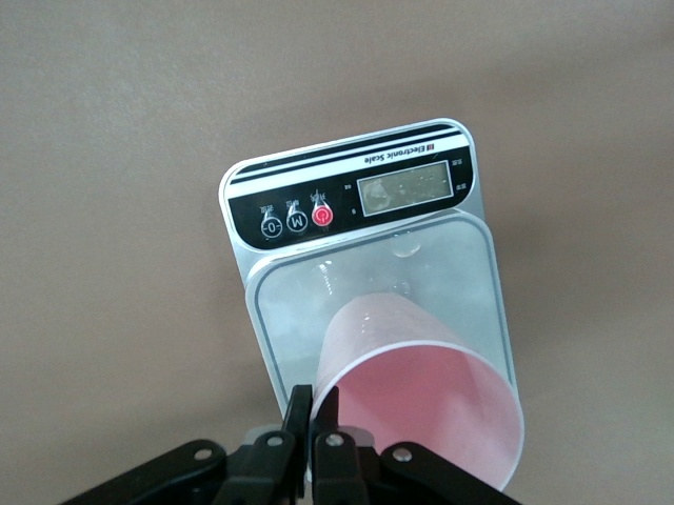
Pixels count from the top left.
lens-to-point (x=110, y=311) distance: 9.7 inches
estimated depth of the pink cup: 8.3 inches
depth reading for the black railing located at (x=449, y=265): no black railing visible
